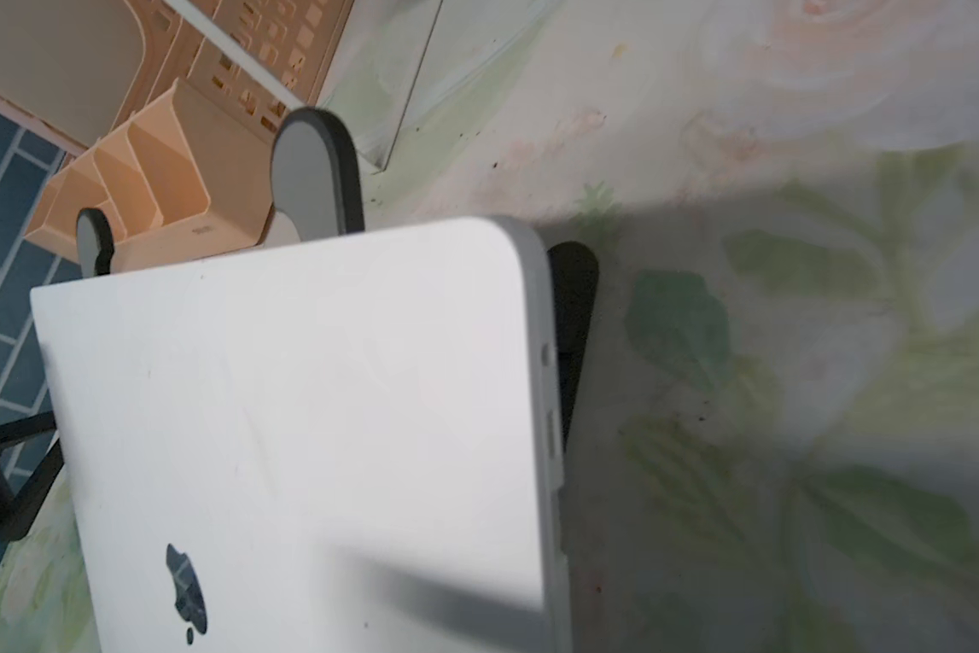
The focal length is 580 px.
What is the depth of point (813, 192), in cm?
18.6
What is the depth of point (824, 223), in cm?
18.0
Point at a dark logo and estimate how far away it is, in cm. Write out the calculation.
Location: (192, 606)
Edges: (179, 550), (195, 632)
Apparent span = sqrt((195 - 179)**2 + (632 - 550)**2) = 84 px
Actual span ~ 2.9 cm
Distance = focal length * actual span / apparent span = 580 * 2.9 / 84 = 20.0 cm
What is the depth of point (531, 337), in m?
0.078
